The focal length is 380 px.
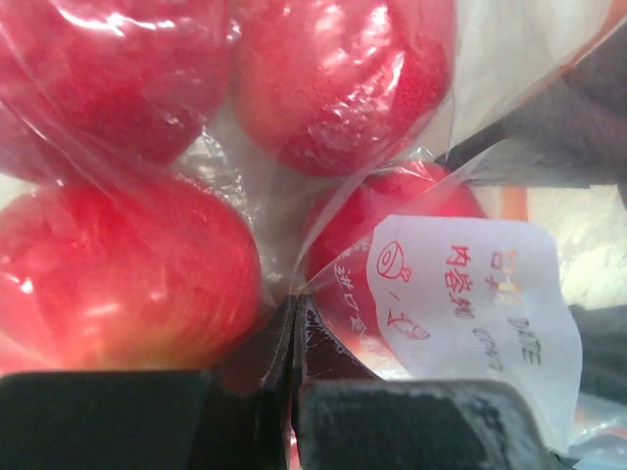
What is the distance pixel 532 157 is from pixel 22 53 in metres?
0.170

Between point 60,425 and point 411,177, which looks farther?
point 411,177

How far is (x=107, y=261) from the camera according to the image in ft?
0.318

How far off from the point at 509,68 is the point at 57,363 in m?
0.236

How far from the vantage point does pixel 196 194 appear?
0.398 feet

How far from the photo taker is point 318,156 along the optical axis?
4.98 inches

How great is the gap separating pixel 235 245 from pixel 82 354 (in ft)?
0.164

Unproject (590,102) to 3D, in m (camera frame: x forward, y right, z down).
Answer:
(0.131, 0.094, -0.047)

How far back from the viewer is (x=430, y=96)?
0.127m

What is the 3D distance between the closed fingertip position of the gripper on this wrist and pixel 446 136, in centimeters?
12.0

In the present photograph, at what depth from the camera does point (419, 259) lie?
0.104 metres

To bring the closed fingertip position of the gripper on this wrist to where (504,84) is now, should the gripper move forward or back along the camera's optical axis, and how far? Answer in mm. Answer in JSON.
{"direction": "forward", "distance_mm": 59}

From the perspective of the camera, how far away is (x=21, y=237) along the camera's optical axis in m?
0.092

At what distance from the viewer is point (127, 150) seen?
0.110m

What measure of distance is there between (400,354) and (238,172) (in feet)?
0.276

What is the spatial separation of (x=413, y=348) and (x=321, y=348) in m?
0.034

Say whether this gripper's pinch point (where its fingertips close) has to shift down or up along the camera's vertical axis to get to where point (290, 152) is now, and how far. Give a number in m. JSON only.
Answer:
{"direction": "up", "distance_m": 0.053}

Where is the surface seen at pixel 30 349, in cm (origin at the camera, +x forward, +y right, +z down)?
(9.2, -7.0, 2.7)

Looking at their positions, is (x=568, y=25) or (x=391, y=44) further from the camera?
(x=568, y=25)

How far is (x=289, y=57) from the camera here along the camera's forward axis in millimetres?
112

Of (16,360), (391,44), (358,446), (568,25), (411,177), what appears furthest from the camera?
(568,25)

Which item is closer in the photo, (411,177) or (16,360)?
(16,360)

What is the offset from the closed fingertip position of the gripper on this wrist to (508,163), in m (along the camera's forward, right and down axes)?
(0.010, 0.088, -0.056)

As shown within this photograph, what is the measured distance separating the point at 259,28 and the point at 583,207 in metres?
0.283

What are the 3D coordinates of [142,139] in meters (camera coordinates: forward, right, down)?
(0.109, -0.051, -0.029)

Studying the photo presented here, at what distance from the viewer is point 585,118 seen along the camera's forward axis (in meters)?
0.135

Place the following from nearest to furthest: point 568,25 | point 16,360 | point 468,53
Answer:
point 16,360, point 468,53, point 568,25
